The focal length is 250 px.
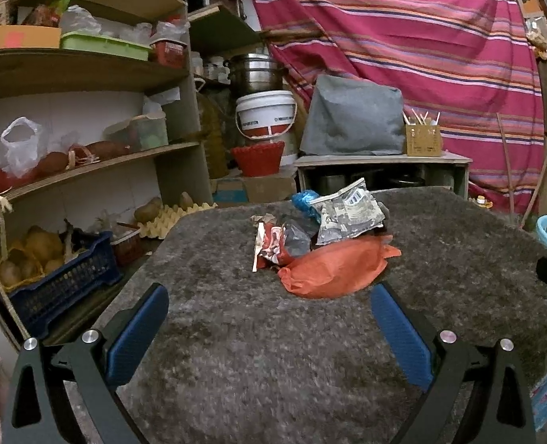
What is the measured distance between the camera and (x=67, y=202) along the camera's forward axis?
1.907ft

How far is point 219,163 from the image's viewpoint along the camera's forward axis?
1.118m

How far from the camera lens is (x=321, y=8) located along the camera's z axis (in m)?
0.960

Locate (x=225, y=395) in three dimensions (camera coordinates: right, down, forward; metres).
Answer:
(-0.040, 0.148, 0.170)

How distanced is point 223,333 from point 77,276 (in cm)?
42.5

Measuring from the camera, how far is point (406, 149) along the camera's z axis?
91.5 cm

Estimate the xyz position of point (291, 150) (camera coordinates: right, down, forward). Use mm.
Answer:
(93, -357, 1200)

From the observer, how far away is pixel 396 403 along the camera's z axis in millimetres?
135

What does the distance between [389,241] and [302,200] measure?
0.165 m

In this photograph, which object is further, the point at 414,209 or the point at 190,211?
the point at 190,211

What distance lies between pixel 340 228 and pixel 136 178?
891mm

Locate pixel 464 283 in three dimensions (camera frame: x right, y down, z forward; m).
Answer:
(0.241, 0.079, 0.236)

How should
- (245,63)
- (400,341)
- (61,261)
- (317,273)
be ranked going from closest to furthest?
(400,341) → (317,273) → (61,261) → (245,63)

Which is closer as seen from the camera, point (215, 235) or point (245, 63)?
point (215, 235)

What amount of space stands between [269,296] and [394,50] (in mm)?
1393

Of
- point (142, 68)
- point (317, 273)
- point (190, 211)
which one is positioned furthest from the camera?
point (190, 211)

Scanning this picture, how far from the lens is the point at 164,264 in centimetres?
40.3

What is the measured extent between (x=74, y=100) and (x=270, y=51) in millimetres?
1093

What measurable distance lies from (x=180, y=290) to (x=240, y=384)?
18.8cm

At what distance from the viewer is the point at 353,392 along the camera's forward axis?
0.156 m

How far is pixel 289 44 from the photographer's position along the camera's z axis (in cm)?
115.5

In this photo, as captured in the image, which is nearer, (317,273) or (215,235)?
(317,273)

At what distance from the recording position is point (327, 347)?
8.24 inches
